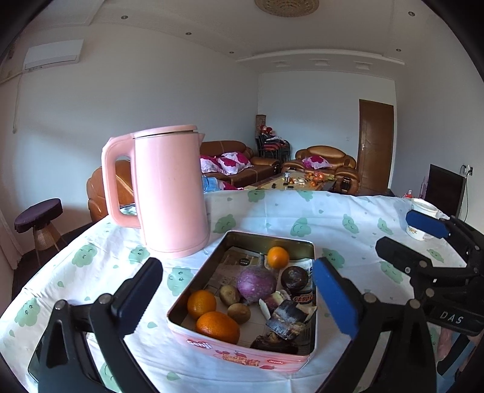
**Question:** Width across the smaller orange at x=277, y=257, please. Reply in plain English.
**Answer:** In reality, the smaller orange at x=277, y=257 is 37 millimetres wide.

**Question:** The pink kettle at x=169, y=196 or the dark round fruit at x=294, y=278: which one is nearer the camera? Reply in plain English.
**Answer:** In this photo, of the pink kettle at x=169, y=196 and the dark round fruit at x=294, y=278, the one closer to the camera is the dark round fruit.

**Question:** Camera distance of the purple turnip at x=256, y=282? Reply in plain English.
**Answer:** The z-distance from the camera to the purple turnip at x=256, y=282 is 210 millimetres.

